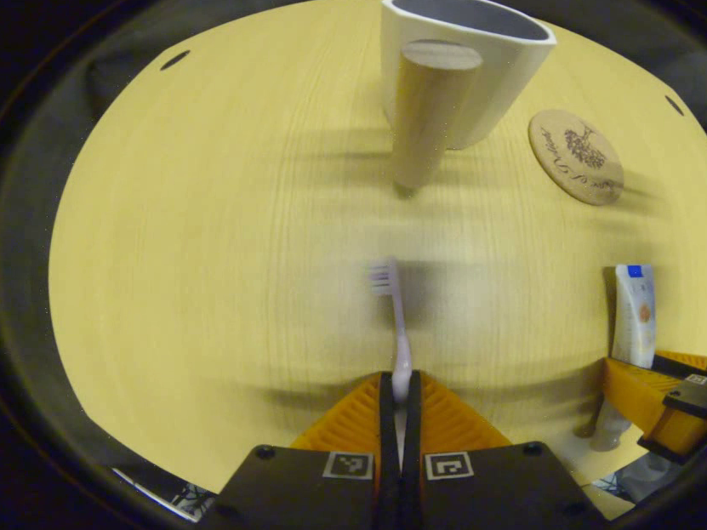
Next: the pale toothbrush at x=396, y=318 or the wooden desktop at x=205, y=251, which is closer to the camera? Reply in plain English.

Comparing how far the pale toothbrush at x=396, y=318 and the wooden desktop at x=205, y=251 are from the camera, the nearer is the pale toothbrush.

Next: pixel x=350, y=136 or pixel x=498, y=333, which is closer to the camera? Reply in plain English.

Comparing how far pixel x=350, y=136 and pixel x=498, y=333 are from the camera, the nearer is pixel x=498, y=333.

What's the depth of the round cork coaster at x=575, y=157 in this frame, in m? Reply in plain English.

The estimated depth of the round cork coaster at x=575, y=157 from the camera is 0.146 metres.

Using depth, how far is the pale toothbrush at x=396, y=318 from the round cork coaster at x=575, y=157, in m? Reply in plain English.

Taking depth into account, the pale toothbrush at x=396, y=318 and the round cork coaster at x=575, y=157 are 0.199 metres apart.

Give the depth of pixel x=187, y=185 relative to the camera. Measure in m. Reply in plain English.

Judging by eye, pixel x=187, y=185 is 0.186 metres from the camera.

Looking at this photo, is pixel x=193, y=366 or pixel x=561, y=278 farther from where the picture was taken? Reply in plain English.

Of pixel x=193, y=366 and pixel x=561, y=278, the one with the larger depth is pixel x=193, y=366.

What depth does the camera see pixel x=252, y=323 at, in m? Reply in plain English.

Looking through the camera, pixel x=252, y=323 is about 0.165 metres away.

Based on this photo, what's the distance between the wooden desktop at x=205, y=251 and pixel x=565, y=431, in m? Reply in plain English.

The segment joining the wooden desktop at x=205, y=251 and pixel x=565, y=431 has a length of 0.317 metres.

